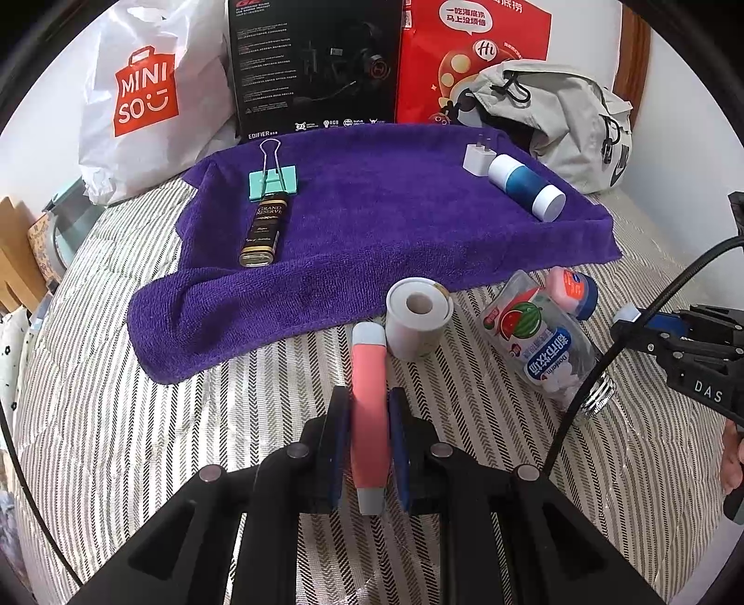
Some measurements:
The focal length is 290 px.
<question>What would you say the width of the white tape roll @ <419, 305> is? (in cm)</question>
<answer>Close to 2.7 cm.</answer>
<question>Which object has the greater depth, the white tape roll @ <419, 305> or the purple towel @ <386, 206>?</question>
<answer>The purple towel is more distant.</answer>
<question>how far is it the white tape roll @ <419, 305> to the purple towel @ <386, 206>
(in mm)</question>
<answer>Around 115 mm, point to point.</answer>
